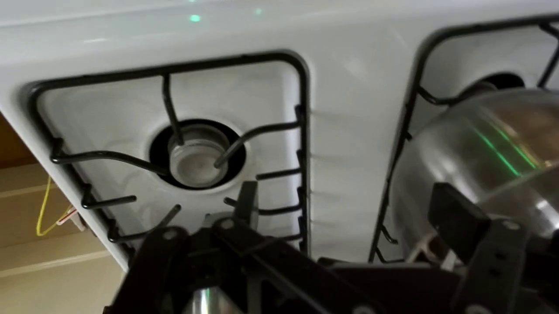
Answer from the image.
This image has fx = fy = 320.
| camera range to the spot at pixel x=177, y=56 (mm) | 257 |
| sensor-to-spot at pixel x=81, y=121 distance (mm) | 287 |
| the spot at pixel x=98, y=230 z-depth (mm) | 351 |
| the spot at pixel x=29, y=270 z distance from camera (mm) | 1024 |
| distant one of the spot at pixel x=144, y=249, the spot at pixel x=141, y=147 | spot at pixel x=141, y=147 |
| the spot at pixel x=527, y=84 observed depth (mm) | 354 |
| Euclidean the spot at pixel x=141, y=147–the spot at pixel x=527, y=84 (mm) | 418 |
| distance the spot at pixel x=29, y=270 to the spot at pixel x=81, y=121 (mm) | 1044 |
